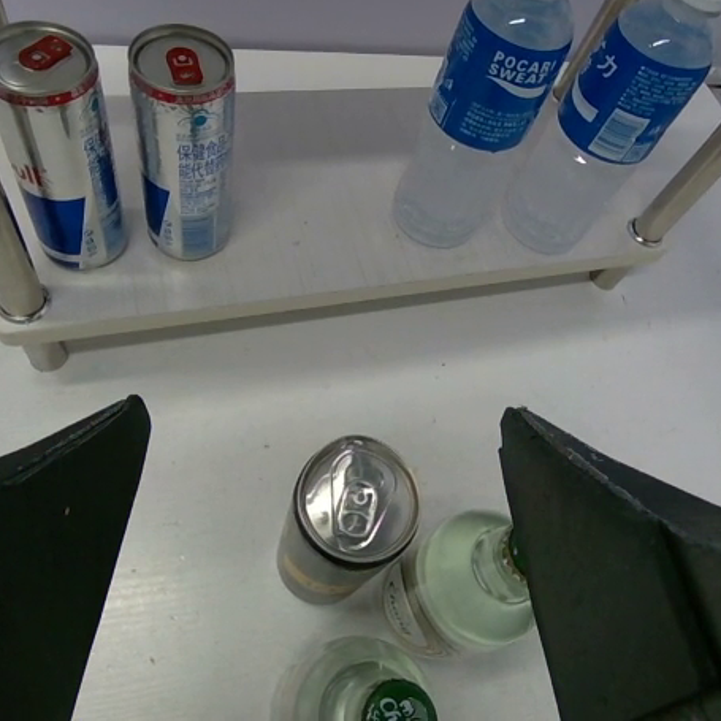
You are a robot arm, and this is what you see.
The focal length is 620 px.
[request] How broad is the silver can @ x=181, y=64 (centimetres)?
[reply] Looks like 4.7 cm.
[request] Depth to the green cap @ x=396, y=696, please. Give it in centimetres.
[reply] Looks like 20.9 cm.
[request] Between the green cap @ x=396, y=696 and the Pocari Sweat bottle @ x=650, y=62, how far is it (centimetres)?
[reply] Estimated: 33.5 cm.
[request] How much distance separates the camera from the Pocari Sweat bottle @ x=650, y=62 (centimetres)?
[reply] I'd estimate 33.4 cm.
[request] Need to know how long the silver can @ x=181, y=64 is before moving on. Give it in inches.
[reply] close to 5.3 in
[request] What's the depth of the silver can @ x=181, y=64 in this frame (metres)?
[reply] Close to 0.299 m.
